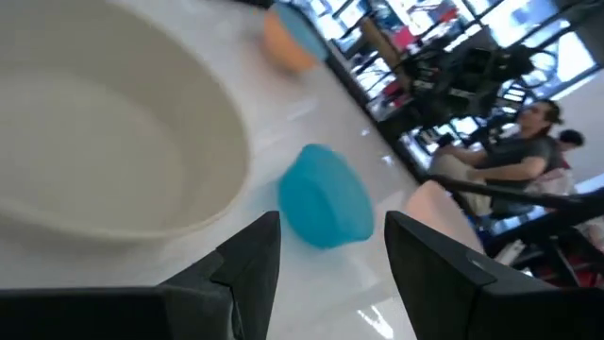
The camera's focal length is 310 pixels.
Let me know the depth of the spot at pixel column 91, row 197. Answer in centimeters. ~18.9cm
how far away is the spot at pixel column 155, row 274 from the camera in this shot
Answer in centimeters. ~19.3cm
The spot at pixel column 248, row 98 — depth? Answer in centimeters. ~39.1cm
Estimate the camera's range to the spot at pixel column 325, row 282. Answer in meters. ~0.307m
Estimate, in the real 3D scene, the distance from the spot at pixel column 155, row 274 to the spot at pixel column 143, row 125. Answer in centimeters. ~12.4cm
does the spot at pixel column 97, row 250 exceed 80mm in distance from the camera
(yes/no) yes
